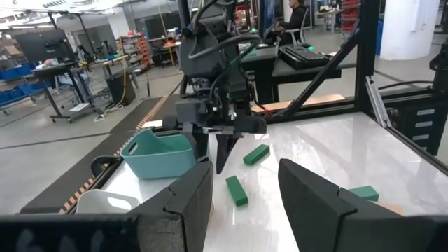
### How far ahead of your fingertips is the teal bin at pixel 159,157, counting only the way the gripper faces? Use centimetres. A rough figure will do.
That'd be 35 cm.

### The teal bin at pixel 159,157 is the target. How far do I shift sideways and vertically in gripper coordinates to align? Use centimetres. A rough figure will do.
You'd move 16 cm left and 18 cm down.

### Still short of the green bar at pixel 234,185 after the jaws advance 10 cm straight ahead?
Yes

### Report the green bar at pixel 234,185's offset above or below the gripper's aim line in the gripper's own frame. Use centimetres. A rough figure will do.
It's 21 cm down.

